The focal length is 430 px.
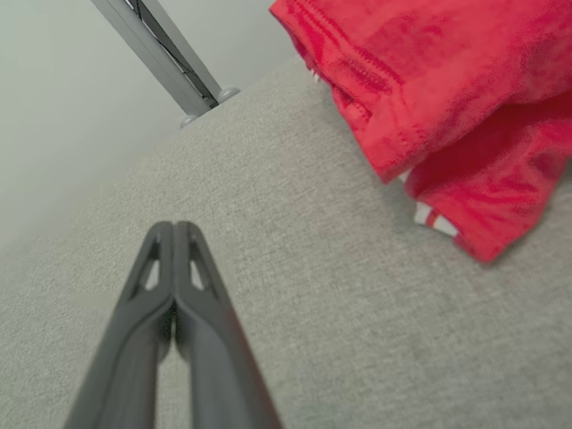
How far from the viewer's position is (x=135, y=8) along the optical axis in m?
0.578

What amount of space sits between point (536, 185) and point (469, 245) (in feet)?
0.091

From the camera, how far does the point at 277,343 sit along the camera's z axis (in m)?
0.180

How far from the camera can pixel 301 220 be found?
0.218 metres

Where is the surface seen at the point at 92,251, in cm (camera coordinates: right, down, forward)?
(-14.6, 2.8, 30.4)

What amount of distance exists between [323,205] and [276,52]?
494 mm

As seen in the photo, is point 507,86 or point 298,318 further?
point 298,318

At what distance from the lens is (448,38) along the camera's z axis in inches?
6.28

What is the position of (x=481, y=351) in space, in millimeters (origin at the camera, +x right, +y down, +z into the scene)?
(58, 42, 149)

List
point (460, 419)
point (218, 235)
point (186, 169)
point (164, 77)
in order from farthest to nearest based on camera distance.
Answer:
1. point (164, 77)
2. point (186, 169)
3. point (218, 235)
4. point (460, 419)

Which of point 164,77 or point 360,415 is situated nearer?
point 360,415

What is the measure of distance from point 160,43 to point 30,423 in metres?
0.557

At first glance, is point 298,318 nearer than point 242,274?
Yes

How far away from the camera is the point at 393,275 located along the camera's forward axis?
0.582ft

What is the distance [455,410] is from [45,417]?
199 mm

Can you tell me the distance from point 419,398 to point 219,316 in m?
0.100

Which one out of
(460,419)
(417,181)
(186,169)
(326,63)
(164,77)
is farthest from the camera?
(164,77)

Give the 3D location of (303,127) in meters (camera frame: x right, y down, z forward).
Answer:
(0.010, -0.054, 0.273)

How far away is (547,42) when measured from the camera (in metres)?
0.144

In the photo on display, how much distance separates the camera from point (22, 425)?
21.5cm

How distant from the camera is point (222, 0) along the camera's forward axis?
0.586 metres

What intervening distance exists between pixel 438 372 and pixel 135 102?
0.614m

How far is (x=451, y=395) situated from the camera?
0.473ft
